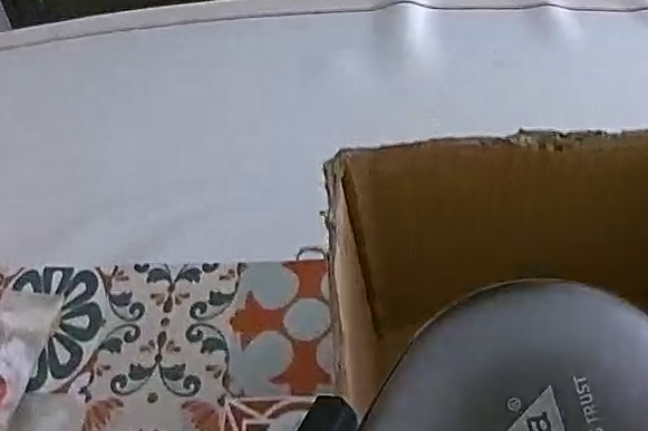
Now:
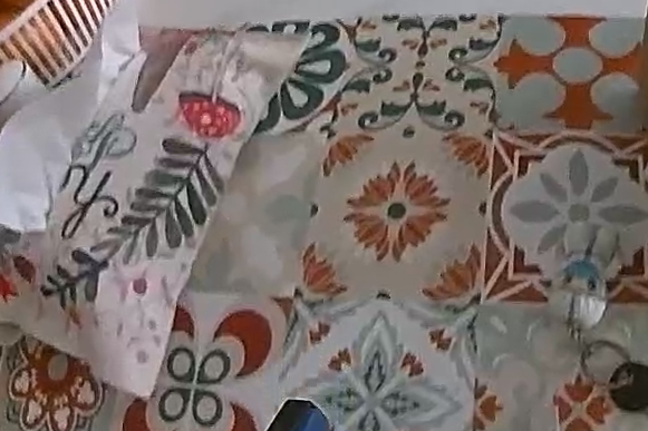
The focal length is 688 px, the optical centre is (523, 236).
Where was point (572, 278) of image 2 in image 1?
out of view
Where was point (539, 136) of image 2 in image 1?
[265, 403]
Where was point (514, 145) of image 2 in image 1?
[243, 412]
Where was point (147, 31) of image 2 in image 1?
out of view
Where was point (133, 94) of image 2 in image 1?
out of view
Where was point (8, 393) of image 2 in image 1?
out of view
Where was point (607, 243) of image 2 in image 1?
out of view
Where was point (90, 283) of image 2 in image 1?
out of view
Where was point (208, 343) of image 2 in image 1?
out of view
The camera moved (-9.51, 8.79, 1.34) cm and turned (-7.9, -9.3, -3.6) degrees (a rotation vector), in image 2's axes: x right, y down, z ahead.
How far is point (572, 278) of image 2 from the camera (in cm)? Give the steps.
Match in image 1: out of view, so can't triangulate
Depth by eye ≈ 30.5 cm
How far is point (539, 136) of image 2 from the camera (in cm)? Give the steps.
Match in image 1: (265, 403)
Lens distortion: too large to triangulate
Depth by eye ≈ 36.7 cm
